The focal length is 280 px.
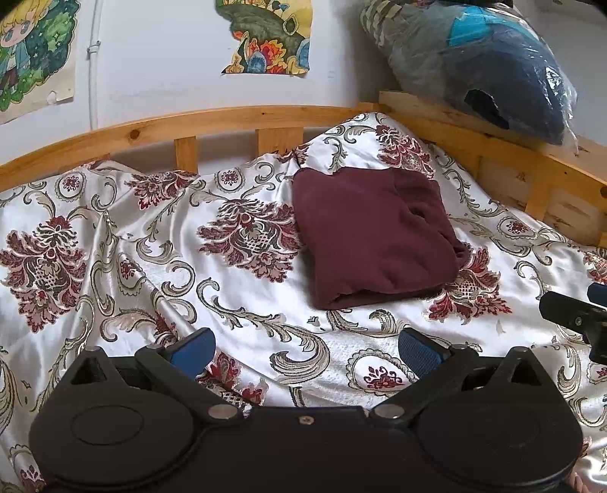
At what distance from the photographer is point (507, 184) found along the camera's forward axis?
20.25 inches

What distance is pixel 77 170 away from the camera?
0.386 m

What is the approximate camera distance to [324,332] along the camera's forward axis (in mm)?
306

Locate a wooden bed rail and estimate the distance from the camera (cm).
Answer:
(235, 121), 55.4 cm

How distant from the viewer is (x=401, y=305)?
329 mm

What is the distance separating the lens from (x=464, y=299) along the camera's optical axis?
1.120 ft

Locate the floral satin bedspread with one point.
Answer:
(152, 273)

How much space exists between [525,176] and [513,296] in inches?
13.02

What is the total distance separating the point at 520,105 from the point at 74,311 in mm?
742

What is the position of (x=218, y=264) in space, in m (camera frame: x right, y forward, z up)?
(-0.117, 0.365, -0.002)

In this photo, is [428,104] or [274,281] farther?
[428,104]

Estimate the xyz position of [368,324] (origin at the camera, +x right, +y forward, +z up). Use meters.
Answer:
(0.070, 0.316, -0.070)

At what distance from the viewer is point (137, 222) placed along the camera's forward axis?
1.365 feet

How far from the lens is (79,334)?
0.226 m

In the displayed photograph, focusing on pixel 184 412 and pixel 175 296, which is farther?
pixel 175 296

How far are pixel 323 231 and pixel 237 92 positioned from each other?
0.453 m

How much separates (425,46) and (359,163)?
0.338 meters

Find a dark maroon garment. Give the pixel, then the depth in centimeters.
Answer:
[374, 235], 37.7 centimeters

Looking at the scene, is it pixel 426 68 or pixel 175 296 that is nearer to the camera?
pixel 175 296

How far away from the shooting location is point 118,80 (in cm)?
41.6
